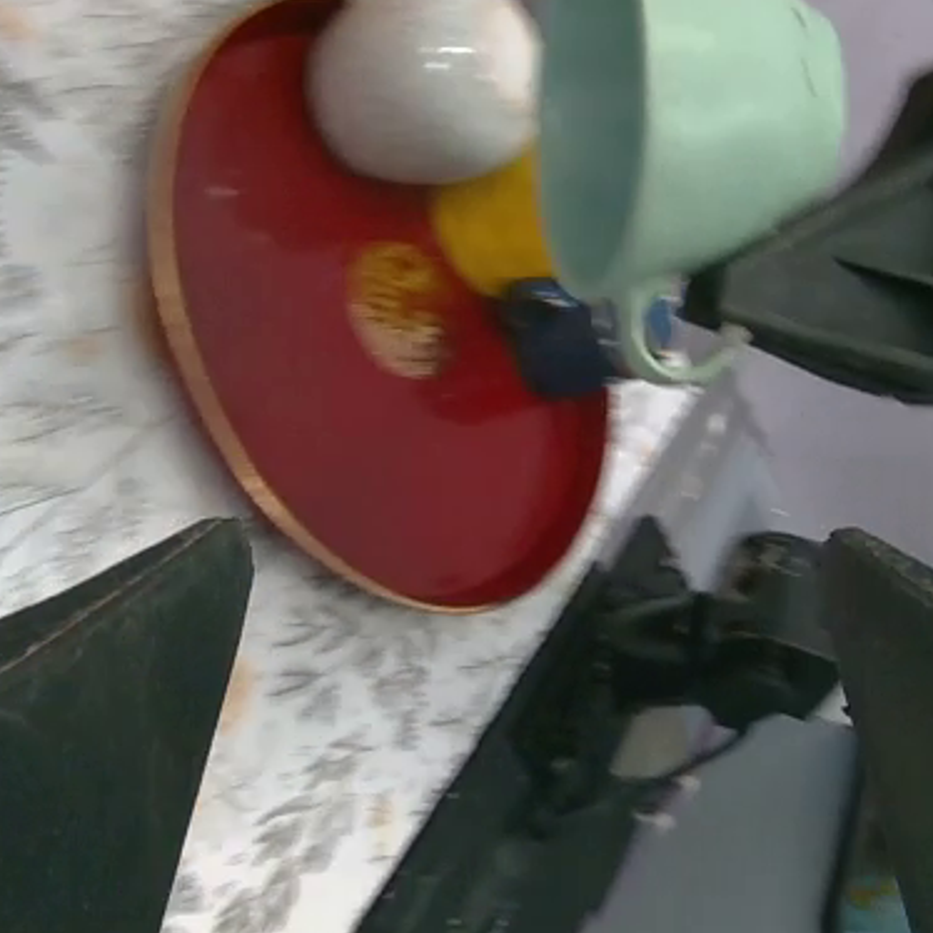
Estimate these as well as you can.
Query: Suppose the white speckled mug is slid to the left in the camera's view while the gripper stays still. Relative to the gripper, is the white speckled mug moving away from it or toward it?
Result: Away from it
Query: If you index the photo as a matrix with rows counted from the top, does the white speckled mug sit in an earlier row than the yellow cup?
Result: Yes
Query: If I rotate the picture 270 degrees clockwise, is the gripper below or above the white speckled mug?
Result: Above
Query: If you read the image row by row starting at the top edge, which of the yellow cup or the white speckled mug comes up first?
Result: The white speckled mug
